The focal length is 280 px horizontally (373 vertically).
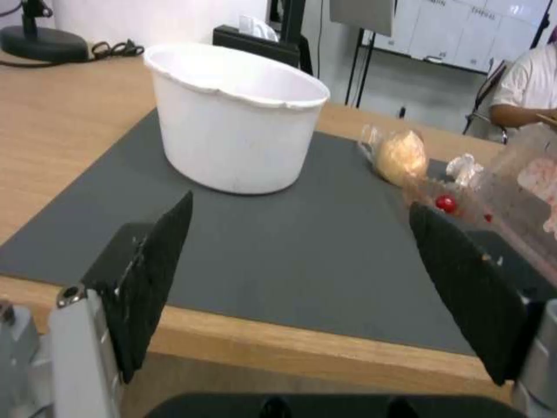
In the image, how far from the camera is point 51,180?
11.00 inches

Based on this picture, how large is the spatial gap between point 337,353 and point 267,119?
0.569ft

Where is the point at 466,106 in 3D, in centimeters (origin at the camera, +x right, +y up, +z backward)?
(205.1, 84.1, -302.9)

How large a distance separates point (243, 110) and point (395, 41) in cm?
284.7

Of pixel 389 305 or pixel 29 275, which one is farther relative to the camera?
pixel 389 305

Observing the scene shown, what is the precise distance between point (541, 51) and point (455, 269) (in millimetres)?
2444

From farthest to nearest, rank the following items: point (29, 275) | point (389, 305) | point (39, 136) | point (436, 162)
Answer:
1. point (436, 162)
2. point (39, 136)
3. point (389, 305)
4. point (29, 275)

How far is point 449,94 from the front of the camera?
2989mm

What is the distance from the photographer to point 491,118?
5.889 feet

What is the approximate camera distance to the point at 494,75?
6.535 ft

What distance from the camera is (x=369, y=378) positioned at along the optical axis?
215 mm

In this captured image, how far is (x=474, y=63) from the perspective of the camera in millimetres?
2720

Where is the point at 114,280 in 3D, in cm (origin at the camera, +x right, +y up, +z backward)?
(-4.5, -1.5, -7.8)

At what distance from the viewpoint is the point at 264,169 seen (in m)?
0.314

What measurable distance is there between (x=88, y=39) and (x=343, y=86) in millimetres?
2634

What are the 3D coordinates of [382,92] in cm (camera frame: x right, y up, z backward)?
(111.1, 94.1, -299.0)

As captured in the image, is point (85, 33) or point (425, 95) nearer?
point (85, 33)

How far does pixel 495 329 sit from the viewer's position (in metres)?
0.078

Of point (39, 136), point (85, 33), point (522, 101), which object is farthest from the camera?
point (522, 101)

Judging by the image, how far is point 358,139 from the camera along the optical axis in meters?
0.567

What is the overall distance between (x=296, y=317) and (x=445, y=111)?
11.423 feet

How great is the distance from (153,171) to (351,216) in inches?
9.31

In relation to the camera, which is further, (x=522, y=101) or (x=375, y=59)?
(x=375, y=59)
